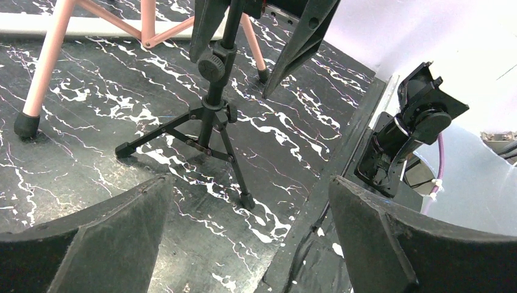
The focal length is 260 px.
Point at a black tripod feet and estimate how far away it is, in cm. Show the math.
Pixel: (27, 122)
Endpoints: (23, 138), (28, 115)
Apparent span = sqrt((28 - 23)^2 + (138 - 115)^2) = 24 px
Physical span ≈ 2.6 cm
Distance from the camera = focal length * physical span / apparent span = 260 * 2.6 / 24 = 28.2 cm
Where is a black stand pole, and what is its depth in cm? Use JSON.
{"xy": [212, 110], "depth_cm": 27.4}
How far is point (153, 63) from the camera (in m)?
0.421
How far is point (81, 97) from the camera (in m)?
0.340
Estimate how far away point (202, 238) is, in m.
0.282
